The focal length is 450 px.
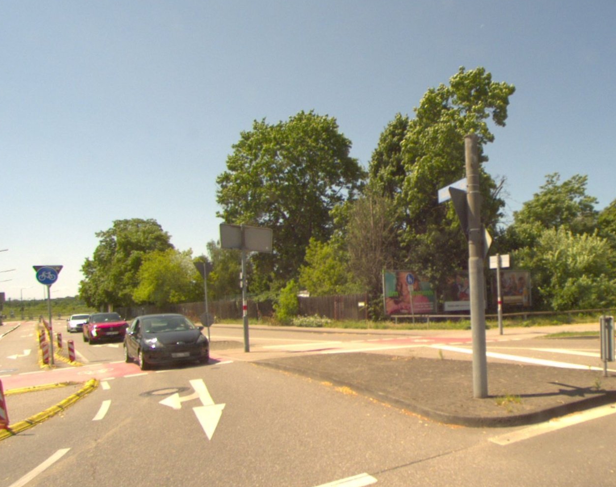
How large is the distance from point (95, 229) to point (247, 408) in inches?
2819

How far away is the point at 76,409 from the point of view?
346 inches

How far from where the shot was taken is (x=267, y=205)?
47055mm

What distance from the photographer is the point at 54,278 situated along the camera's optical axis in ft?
55.0

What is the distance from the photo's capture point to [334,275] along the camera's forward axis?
31762 mm

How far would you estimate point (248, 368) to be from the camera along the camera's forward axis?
12.0 metres

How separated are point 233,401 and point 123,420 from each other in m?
1.66

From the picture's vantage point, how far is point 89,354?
66.6 ft

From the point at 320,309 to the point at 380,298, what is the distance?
15.3 feet

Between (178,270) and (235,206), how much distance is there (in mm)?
13445

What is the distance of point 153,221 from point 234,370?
68.7 meters

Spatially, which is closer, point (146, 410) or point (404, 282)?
point (146, 410)

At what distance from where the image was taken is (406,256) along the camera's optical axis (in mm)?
28782

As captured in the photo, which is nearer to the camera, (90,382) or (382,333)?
(90,382)

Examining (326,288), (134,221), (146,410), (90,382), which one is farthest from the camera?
(134,221)

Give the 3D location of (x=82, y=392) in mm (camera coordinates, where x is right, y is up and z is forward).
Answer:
(-4770, -3280, 10692)

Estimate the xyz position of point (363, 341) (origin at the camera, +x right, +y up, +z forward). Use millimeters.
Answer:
(2350, -4124, 18691)

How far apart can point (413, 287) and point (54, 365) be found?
15.2 m

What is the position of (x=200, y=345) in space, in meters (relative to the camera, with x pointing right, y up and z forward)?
(-2.89, -2.86, 13.15)

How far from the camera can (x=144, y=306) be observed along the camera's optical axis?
65.2 meters

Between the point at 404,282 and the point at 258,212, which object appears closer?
the point at 404,282

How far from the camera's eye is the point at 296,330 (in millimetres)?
27890

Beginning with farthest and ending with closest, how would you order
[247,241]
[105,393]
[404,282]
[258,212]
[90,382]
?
[258,212]
[404,282]
[247,241]
[90,382]
[105,393]
